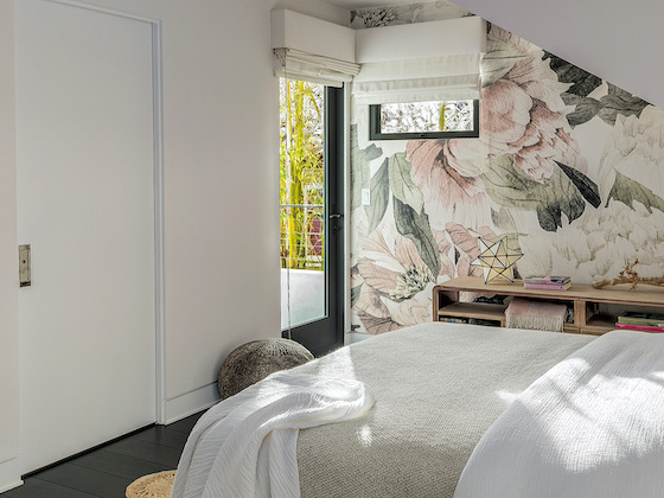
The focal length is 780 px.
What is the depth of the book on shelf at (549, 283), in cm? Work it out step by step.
Opposite edges: (523, 283), (570, 283)
Actual size ≈ 26.9 cm
Apparent size = 570 - 523 = 47 px
Distance = focal length · actual size / apparent size = 780 · 26.9 / 47 = 446.4 cm
